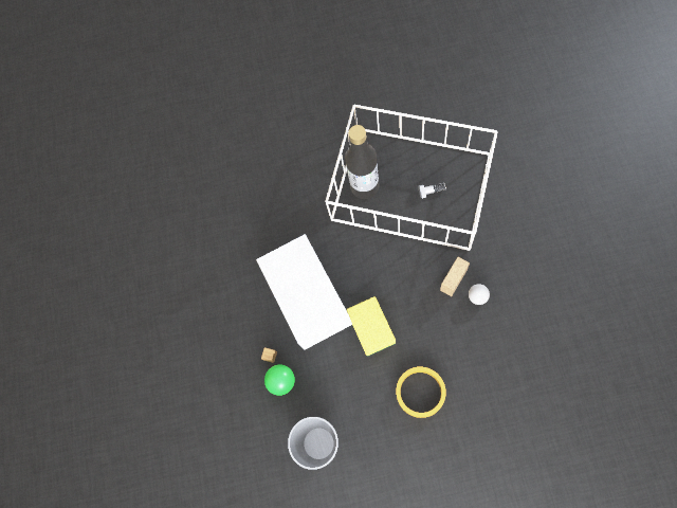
the ball seen at (x=478, y=294) camera distance (meters) = 1.183
distance from the ball seen at (x=478, y=294) to the box seen at (x=304, y=292) (meters) = 0.330
viewer distance to the box seen at (x=304, y=292) (meters) = 1.171
the cup seen at (x=312, y=442) depth (meters) = 1.164
camera-to-pixel (x=321, y=340) distance (meters) = 1.217
